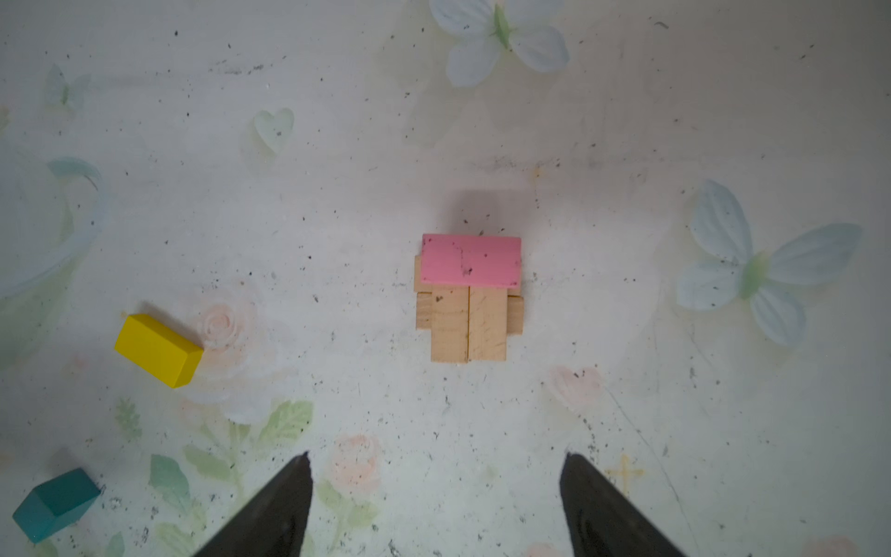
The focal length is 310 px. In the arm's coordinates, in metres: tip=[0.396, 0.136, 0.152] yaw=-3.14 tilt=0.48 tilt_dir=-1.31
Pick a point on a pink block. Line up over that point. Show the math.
Pink block: at (459, 260)
Where the gripper would land: (458, 365)
Offset right in the image ~ 0.003 m
Offset up in the image ~ 0.069 m
Image right, in the arm's axes = (cos(yaw), sin(yaw)) = (cos(-3.14), sin(-3.14)) = (-1.000, -0.002)
Image up, in the arm's axes = (-sin(yaw), cos(yaw)) = (0.002, -1.000)
Move = offset right * image right + offset up * image up = 0.003 * (-1.000, -0.002) + 0.069 * (0.002, -1.000) = (-0.003, -0.069) m
New position = tip + move = (0.396, 0.136) + (-0.003, -0.069) = (0.393, 0.067) m
Distance to move = sqrt((-0.003)**2 + (-0.069)**2) = 0.069 m
Already lined up (within 0.02 m)? 0.069 >= 0.02, so no
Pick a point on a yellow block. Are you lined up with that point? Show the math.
Yellow block: at (150, 345)
Where the gripper would land: (458, 365)
Offset right in the image ~ -0.242 m
Offset up in the image ~ 0.013 m
Image right, in the arm's axes = (cos(yaw), sin(yaw)) = (cos(-3.14), sin(-3.14)) = (-1.000, -0.002)
Image up, in the arm's axes = (-sin(yaw), cos(yaw)) = (0.002, -1.000)
Move = offset right * image right + offset up * image up = -0.242 * (-1.000, -0.002) + 0.013 * (0.002, -1.000) = (0.242, -0.013) m
New position = tip + move = (0.396, 0.136) + (0.242, -0.013) = (0.638, 0.123) m
Distance to move = sqrt(0.242**2 + (-0.013)**2) = 0.242 m
Lined up (within 0.02 m)? 0.242 >= 0.02, so no
